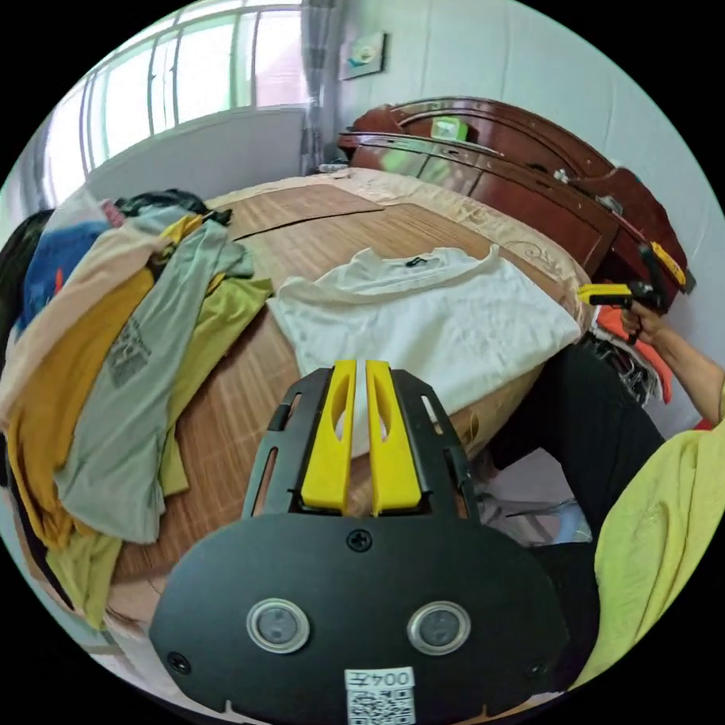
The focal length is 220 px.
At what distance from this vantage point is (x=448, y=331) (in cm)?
48.3

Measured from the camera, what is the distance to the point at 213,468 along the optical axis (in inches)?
11.50

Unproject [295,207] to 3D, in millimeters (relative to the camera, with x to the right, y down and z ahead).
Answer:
(-356, -833, 1008)

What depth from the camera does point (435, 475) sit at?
0.067m

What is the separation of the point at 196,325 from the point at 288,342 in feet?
0.685

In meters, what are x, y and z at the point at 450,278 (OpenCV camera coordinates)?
(0.263, -0.251, 0.612)

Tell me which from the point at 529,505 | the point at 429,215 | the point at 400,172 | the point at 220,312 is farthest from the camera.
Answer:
the point at 400,172

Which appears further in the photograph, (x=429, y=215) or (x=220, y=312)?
(x=429, y=215)

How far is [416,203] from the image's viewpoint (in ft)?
3.782

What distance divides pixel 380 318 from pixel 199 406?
1.389 ft

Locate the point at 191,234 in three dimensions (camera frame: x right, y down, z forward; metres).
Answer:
(-0.528, -0.400, 0.501)

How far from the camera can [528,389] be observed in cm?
51.7

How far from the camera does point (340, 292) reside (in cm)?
52.4

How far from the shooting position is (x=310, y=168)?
2.057 m

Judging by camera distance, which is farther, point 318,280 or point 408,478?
point 318,280

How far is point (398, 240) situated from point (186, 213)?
791mm

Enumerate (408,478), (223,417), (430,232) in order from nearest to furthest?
(408,478), (223,417), (430,232)

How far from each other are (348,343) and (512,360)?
36.5cm

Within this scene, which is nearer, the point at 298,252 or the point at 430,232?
the point at 298,252

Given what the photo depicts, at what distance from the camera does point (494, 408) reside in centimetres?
40.6

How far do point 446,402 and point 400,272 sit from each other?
1.353 feet

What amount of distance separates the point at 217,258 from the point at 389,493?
70.9cm

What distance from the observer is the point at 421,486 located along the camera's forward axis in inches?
2.52
